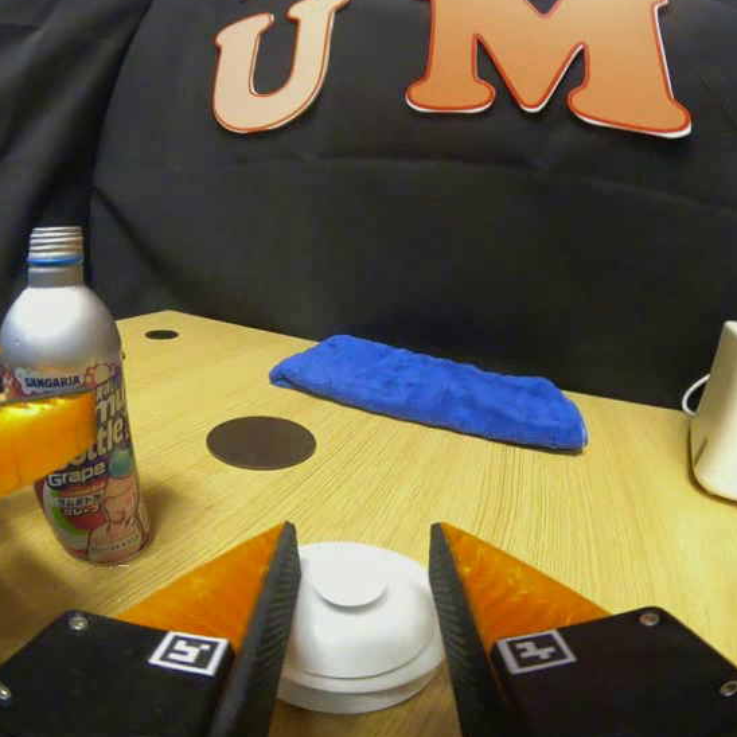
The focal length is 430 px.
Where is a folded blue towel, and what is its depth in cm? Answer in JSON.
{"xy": [437, 393], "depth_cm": 44.9}
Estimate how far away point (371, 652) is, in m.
0.102
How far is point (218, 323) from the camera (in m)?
0.711
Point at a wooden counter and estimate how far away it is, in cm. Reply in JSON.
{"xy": [518, 525], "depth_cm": 25.6}
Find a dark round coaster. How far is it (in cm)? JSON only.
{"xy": [260, 444], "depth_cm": 34.7}
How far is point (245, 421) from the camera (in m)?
0.385
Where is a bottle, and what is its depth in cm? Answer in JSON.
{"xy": [62, 330], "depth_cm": 14.9}
